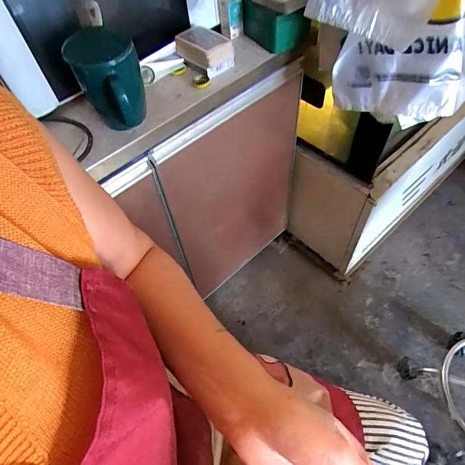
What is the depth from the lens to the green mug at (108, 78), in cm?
48.3
